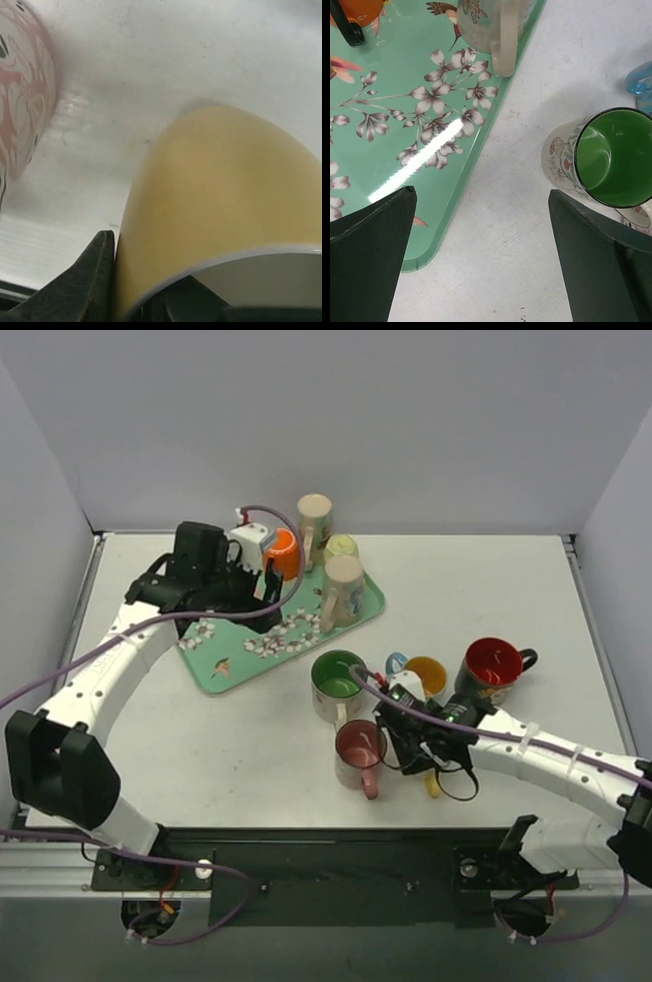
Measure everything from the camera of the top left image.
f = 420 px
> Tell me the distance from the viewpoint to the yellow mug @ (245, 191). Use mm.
Approximately 104 millimeters
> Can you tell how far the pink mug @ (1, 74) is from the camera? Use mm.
Approximately 108 millimeters
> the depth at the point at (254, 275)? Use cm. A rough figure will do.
Approximately 16 centimeters
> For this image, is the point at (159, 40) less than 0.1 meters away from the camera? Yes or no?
No
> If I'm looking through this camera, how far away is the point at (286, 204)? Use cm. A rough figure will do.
Approximately 10 centimeters
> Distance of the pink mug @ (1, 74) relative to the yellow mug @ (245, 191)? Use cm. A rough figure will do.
Approximately 7 centimeters
